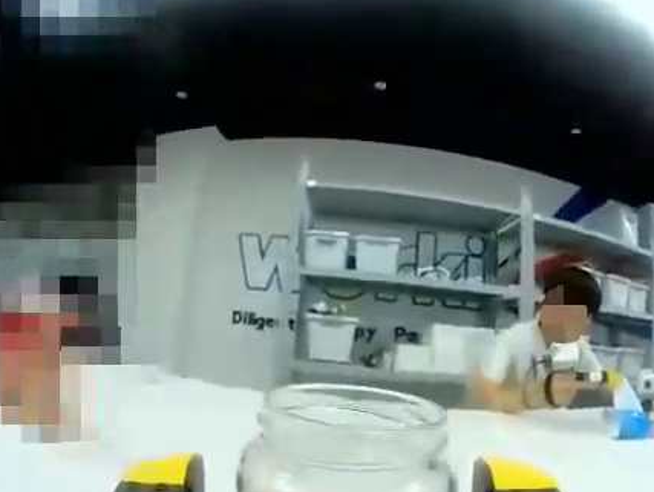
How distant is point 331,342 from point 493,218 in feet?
4.749

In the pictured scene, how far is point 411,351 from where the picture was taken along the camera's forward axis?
1.793 metres

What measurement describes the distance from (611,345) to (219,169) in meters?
3.937

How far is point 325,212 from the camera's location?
2.469m

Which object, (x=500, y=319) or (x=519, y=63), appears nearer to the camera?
(x=519, y=63)

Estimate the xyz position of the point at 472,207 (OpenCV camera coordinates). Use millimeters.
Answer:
(964, -290, 2026)

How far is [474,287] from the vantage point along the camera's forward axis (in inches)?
72.48

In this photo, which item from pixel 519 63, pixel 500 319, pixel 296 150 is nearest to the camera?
pixel 519 63

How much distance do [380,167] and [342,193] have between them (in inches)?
29.92

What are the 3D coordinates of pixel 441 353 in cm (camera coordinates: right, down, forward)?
(69.1, 62.5, 178.1)

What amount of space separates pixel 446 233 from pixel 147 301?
8.133 feet

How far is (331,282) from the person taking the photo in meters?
2.365

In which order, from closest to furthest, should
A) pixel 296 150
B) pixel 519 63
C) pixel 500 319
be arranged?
pixel 519 63 < pixel 500 319 < pixel 296 150

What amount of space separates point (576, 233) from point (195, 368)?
3194 millimetres

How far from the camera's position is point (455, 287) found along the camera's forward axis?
1.859m

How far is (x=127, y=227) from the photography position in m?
2.513

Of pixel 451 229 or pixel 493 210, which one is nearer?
pixel 493 210

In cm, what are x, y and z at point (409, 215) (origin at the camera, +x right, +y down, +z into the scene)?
(60.1, -23.7, 233.8)

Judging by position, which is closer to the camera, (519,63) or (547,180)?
(519,63)

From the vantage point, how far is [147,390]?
0.592 meters

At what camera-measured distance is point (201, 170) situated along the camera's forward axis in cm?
260.1

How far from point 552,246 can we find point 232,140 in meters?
2.960

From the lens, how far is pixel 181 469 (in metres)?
0.082
